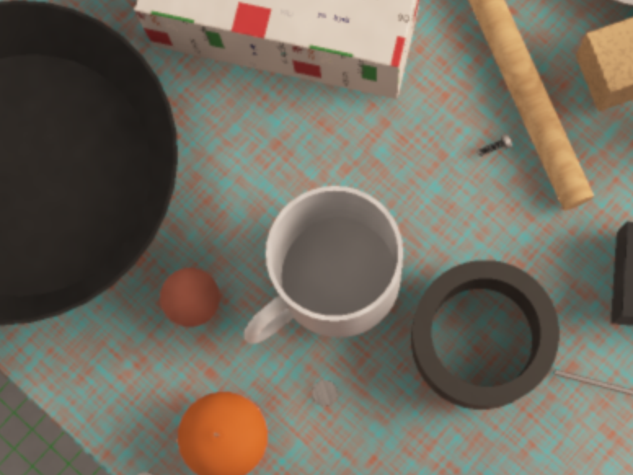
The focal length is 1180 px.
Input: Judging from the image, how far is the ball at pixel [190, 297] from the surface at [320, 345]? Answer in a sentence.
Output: distance from the ball at pixel [190, 297] to the surface at [320, 345] is roughly 0.103 m
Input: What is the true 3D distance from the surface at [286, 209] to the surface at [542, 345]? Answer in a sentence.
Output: The surface at [286, 209] and the surface at [542, 345] sit about 0.200 m from each other.
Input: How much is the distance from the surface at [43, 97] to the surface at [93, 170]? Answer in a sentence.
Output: In the real scene, the surface at [43, 97] and the surface at [93, 170] are separated by 0.070 m, point to point.
